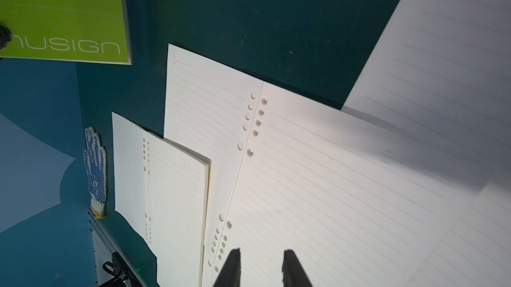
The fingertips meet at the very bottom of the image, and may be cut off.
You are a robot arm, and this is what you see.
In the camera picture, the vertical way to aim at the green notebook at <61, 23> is up.
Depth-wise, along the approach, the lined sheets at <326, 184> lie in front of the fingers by 6.3 cm.
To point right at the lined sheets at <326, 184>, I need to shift 5.3 cm to the right and 0.2 cm up.
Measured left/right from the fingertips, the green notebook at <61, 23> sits 22.8 cm to the left.
